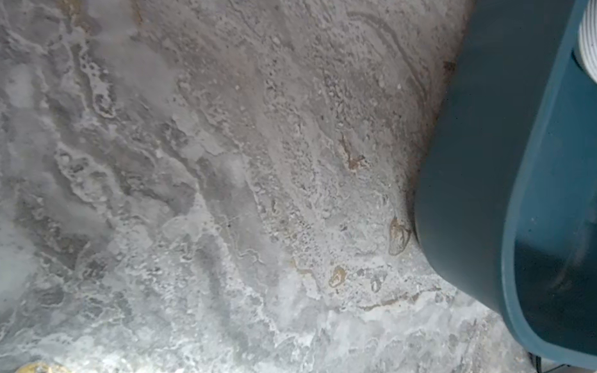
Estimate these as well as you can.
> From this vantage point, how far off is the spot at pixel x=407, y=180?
Approximately 18.5 cm.
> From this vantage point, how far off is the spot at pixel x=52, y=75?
Approximately 13.4 cm.
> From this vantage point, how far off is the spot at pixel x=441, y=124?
Approximately 17.5 cm.
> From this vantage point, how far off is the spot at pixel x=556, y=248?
Approximately 22.2 cm.
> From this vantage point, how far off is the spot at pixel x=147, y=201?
Approximately 14.7 cm.
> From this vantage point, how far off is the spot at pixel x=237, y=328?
Approximately 16.3 cm.
